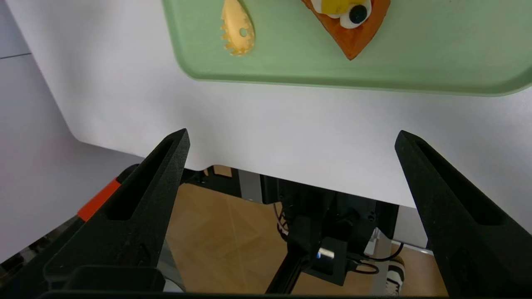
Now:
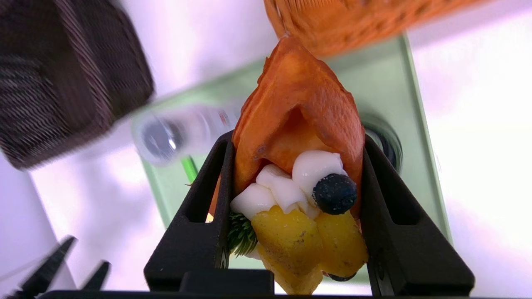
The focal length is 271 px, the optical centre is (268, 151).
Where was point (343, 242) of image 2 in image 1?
moved
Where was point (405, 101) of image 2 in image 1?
out of view
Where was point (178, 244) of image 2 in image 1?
on the gripper
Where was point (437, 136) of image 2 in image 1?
out of view
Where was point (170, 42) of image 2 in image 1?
out of view
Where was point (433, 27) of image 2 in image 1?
out of view
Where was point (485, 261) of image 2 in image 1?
out of view
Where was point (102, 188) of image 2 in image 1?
out of view
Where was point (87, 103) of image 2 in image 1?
out of view
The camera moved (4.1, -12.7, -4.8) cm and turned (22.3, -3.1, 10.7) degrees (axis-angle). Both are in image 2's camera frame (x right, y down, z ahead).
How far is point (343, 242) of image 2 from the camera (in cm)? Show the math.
In image 1: it moved, so can't triangulate
Estimated depth ~ 9.3 cm
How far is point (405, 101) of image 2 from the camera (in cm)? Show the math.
In image 1: out of view, so can't triangulate
Estimated depth ~ 24.6 cm
